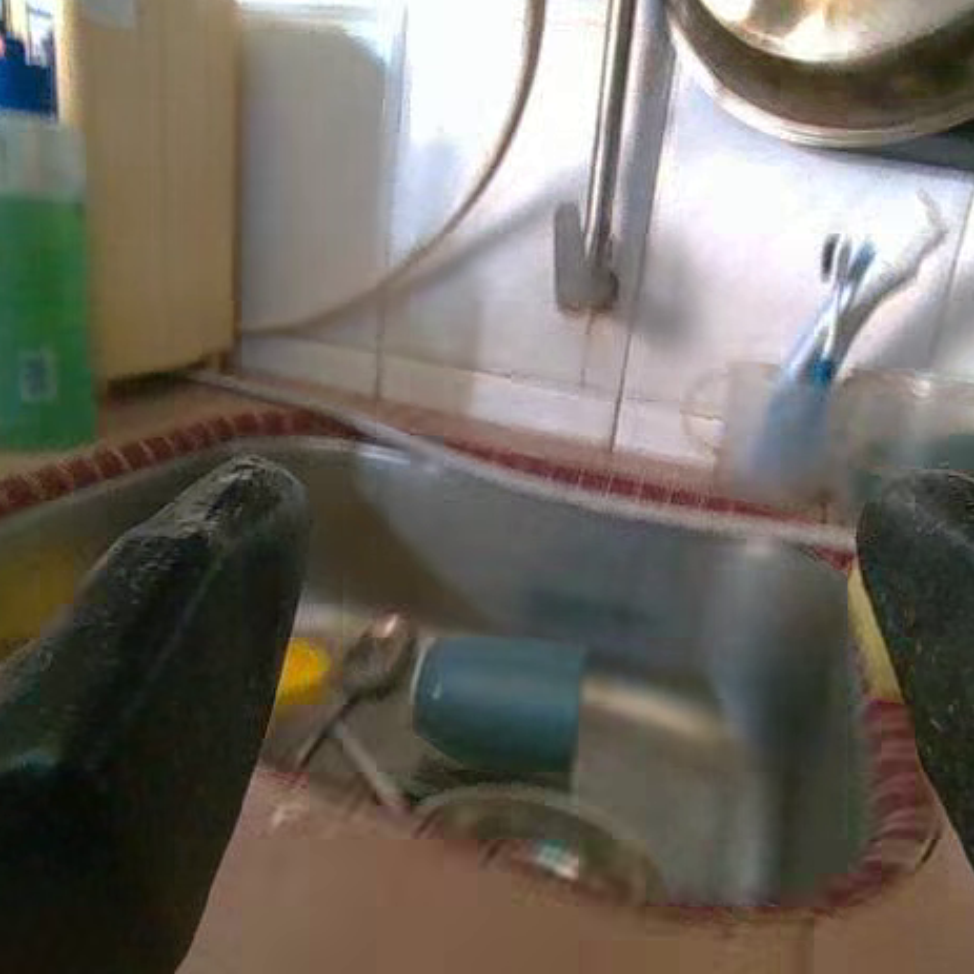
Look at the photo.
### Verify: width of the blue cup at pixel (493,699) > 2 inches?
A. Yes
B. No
A

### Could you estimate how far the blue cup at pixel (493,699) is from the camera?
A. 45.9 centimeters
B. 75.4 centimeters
A

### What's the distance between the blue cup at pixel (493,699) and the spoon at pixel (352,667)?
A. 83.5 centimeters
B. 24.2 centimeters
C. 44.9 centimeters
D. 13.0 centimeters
D

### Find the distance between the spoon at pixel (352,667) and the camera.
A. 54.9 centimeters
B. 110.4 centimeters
A

